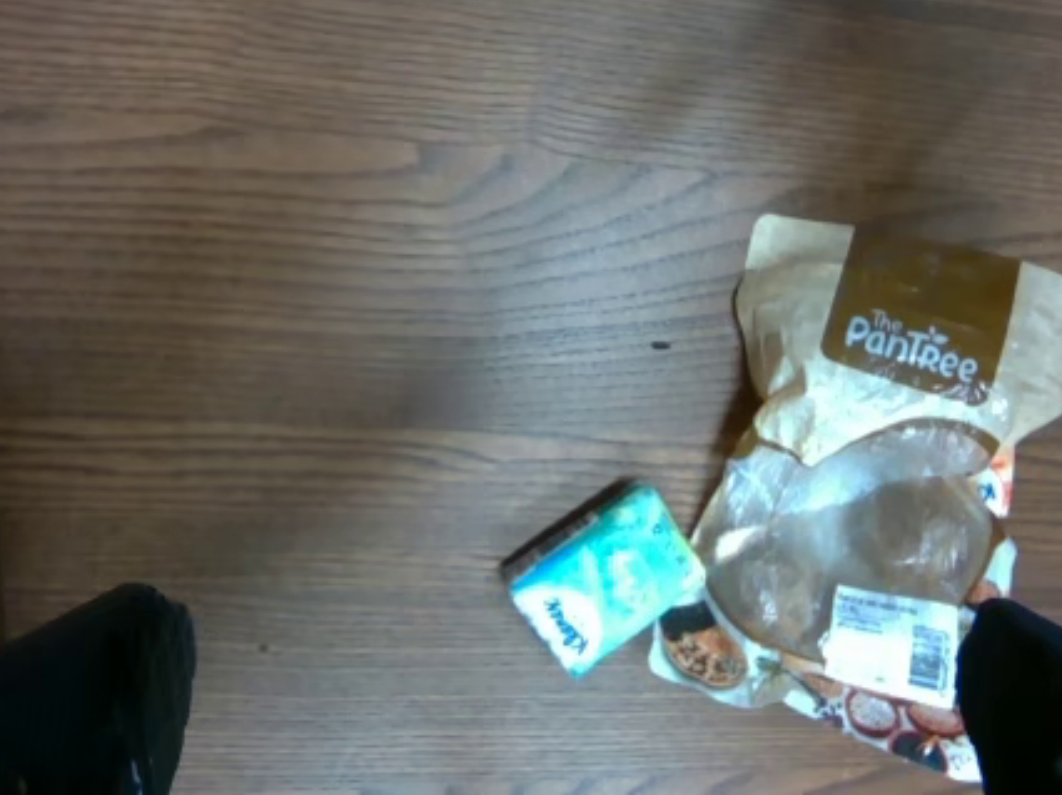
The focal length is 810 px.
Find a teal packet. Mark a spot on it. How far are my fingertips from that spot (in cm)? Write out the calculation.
Where the fingertips would meet: at (560, 635), depth ≈ 9.5 cm
Teal packet: at (609, 566), depth ≈ 34.2 cm
Forward = object depth - fingertip depth = 34.2 - 9.5 = 24.7 cm
Right of the fingertips ≈ 1.8 cm
Down from the fingertips ≈ 5.8 cm
Total distance = √(forward² + right² + down²) = √(24.7² + 1.8² + 5.8²) = 25.4 cm
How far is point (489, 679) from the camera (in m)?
0.365
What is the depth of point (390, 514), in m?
0.353
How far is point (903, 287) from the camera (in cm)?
34.2
